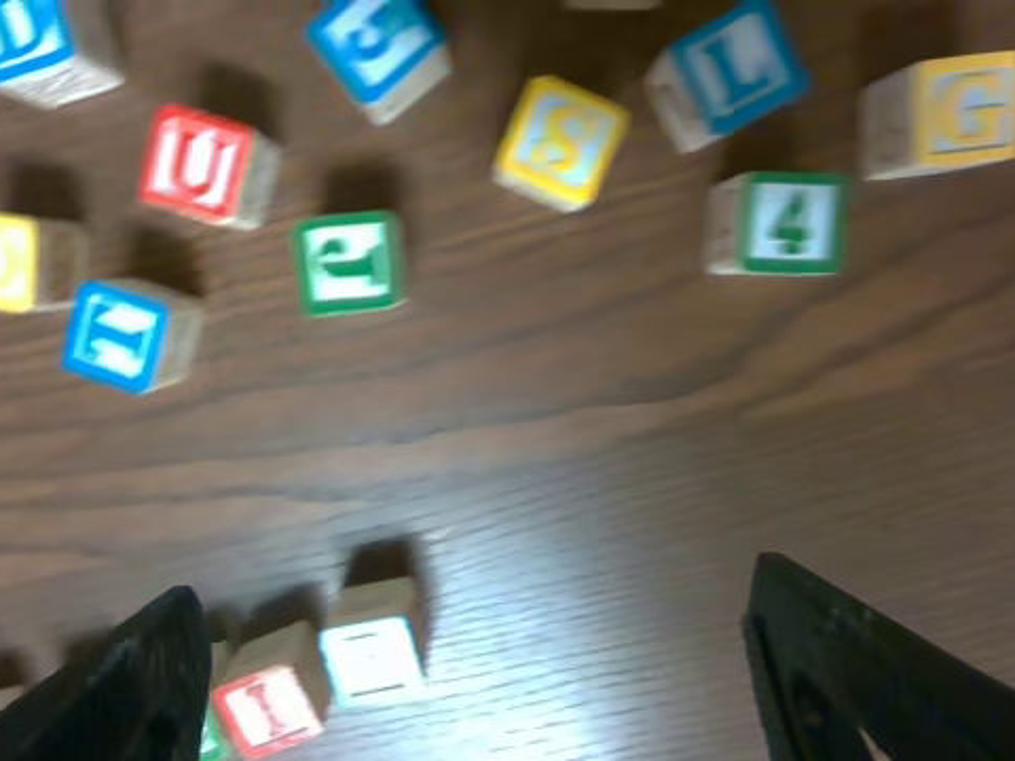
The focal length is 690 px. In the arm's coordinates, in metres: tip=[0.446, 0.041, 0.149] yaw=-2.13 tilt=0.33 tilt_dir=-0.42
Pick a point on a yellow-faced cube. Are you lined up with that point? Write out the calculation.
Yellow-faced cube: pixel (13, 256)
Where the gripper would land: (478, 430)
Offset right in the image ~ -0.149 m
Offset up in the image ~ 0.060 m
Image right, in the arm's axes = (cos(yaw), sin(yaw)) = (cos(-2.13), sin(-2.13)) = (-0.531, -0.848)
Image up, in the arm's axes = (-sin(yaw), cos(yaw)) = (0.848, -0.531)
Move = offset right * image right + offset up * image up = -0.149 * (-0.531, -0.848) + 0.060 * (0.848, -0.531) = (0.130, 0.094) m
Goal = tip + move = (0.446, 0.041) + (0.130, 0.094) = (0.576, 0.135) m
Length of the move = sqrt(0.130**2 + 0.094**2) = 0.160 m
Lined up (within 0.02 m)? 0.160 >= 0.02, so no
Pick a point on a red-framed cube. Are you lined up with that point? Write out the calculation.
Red-framed cube: pixel (212, 165)
Where the gripper would land: (478, 430)
Offset right in the image ~ -0.083 m
Offset up in the image ~ 0.089 m
Image right, in the arm's axes = (cos(yaw), sin(yaw)) = (cos(-2.13), sin(-2.13)) = (-0.531, -0.848)
Image up, in the arm's axes = (-sin(yaw), cos(yaw)) = (0.848, -0.531)
Move = offset right * image right + offset up * image up = -0.083 * (-0.531, -0.848) + 0.089 * (0.848, -0.531) = (0.120, 0.023) m
Goal = tip + move = (0.446, 0.041) + (0.120, 0.023) = (0.566, 0.064) m
Length of the move = sqrt(0.120**2 + 0.023**2) = 0.122 m
Lined up (within 0.02 m)? 0.122 >= 0.02, so no
